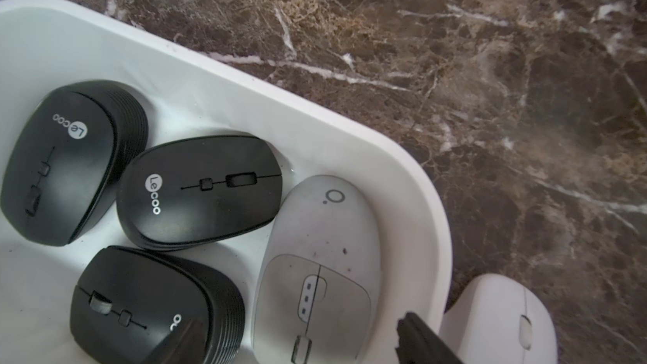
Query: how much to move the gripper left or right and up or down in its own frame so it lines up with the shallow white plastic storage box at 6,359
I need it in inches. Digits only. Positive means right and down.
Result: (-5.7, 1.7)
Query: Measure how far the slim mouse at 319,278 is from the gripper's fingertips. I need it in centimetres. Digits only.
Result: 3.4
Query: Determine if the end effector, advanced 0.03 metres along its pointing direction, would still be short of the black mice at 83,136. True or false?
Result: true
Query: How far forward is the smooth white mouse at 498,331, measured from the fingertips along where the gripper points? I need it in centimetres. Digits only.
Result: 2.8
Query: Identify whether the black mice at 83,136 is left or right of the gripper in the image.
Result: left
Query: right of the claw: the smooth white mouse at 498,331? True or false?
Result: true
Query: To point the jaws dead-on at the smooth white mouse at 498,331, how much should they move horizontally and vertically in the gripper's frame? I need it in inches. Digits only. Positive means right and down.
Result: (4.1, 1.6)
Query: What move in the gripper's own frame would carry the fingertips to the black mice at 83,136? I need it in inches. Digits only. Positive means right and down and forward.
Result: (-4.7, -1.7, 3.0)
